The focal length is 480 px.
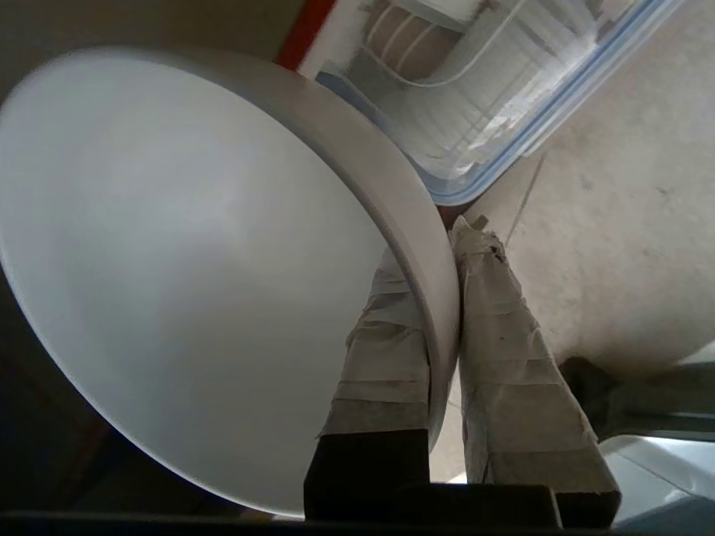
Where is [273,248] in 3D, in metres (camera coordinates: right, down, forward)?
(-0.026, -0.006, 0.157)

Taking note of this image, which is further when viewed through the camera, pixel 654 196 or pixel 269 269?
pixel 654 196

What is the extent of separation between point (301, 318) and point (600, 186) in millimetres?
545

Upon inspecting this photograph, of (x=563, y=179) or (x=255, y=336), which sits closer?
(x=255, y=336)

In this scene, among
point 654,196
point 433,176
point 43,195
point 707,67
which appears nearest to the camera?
point 43,195

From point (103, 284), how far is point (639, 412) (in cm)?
47.8

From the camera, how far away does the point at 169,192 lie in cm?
14.7

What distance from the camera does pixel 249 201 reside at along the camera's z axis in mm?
152

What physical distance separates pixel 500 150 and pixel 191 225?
25.0 cm

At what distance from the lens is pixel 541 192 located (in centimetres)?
61.3

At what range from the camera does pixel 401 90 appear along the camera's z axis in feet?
1.220

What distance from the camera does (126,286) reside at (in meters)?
0.151

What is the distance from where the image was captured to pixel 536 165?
0.602 meters

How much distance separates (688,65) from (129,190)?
581 millimetres

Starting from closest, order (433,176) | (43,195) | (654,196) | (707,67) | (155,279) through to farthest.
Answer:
1. (43,195)
2. (155,279)
3. (433,176)
4. (707,67)
5. (654,196)

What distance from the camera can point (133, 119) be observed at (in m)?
0.126

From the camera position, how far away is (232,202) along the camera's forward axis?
0.498ft

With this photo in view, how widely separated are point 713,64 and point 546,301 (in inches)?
13.83

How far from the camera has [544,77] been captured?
30.4 centimetres

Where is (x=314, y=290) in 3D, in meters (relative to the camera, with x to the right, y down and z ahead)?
(-0.013, 0.007, 0.157)

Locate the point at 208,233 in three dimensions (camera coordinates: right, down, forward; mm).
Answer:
(-46, -11, 154)

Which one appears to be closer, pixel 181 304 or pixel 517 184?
pixel 181 304

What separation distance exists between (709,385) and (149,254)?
72.1cm
